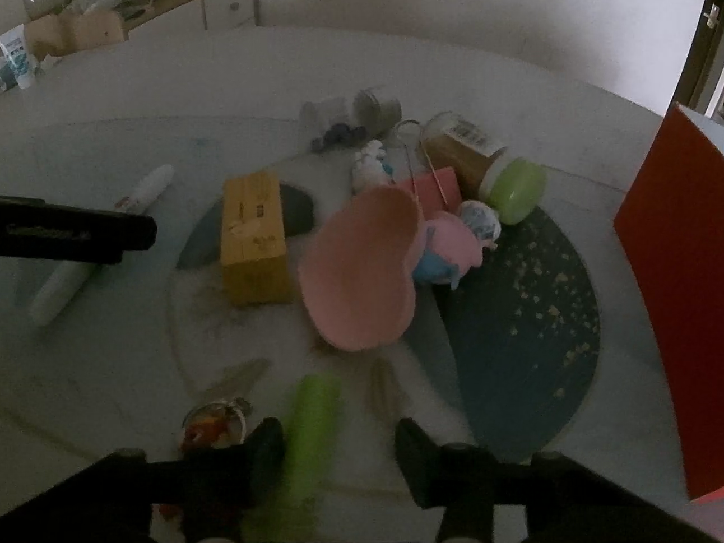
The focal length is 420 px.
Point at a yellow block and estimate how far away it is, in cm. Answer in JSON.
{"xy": [254, 251], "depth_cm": 19.0}
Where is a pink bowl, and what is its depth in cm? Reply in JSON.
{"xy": [357, 286], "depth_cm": 18.9}
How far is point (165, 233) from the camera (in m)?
0.245
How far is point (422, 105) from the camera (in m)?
0.346
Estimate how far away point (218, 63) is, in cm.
41.9
